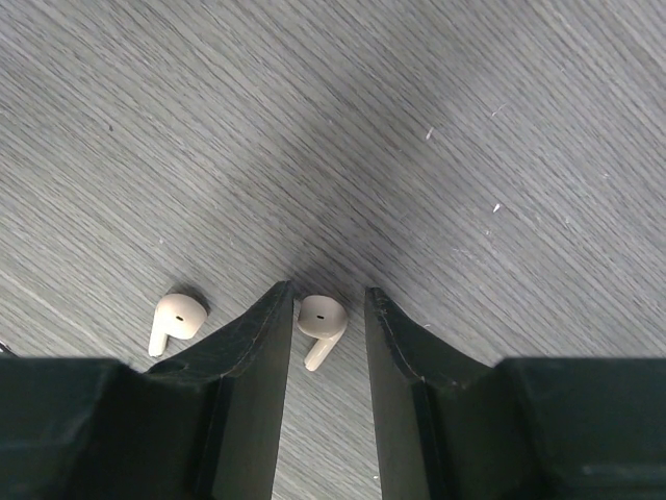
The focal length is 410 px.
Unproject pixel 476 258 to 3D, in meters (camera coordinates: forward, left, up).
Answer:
(0.145, -0.051, -0.003)

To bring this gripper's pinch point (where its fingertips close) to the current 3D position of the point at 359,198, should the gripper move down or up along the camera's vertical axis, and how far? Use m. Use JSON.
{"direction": "up", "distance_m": 0.036}

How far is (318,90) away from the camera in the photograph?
0.132m

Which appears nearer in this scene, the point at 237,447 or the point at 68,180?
the point at 237,447

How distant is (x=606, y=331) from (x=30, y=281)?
0.725ft

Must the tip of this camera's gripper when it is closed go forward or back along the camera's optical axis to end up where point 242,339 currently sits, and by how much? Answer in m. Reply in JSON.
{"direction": "back", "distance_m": 0.056}

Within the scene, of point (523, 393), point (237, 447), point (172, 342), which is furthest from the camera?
point (172, 342)

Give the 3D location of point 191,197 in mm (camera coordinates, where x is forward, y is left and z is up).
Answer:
(144, 51, 18)

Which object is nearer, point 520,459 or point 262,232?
point 520,459

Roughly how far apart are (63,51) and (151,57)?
0.029 m

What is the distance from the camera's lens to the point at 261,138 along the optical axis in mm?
137

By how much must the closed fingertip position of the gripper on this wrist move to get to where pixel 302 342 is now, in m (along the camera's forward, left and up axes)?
(0.009, 0.010, -0.018)

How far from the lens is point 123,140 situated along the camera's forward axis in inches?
5.49

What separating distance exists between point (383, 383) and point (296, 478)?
0.115 m

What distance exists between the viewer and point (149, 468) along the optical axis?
0.044 meters

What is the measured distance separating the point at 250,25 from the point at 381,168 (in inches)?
2.42

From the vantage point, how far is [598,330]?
0.151 meters

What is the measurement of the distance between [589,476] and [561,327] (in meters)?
0.141

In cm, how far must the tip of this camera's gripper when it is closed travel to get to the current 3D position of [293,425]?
6.1

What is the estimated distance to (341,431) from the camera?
0.557 ft

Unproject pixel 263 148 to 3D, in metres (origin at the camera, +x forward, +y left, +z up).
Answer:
(0.138, 0.024, 0.034)

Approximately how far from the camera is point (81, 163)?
5.61 inches

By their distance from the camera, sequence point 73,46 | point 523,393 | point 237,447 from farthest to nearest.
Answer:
point 73,46 → point 237,447 → point 523,393

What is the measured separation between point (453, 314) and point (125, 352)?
0.429 ft

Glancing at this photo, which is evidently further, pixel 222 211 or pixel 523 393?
pixel 222 211

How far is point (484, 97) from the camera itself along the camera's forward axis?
130 mm

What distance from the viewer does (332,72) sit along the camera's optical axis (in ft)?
0.427
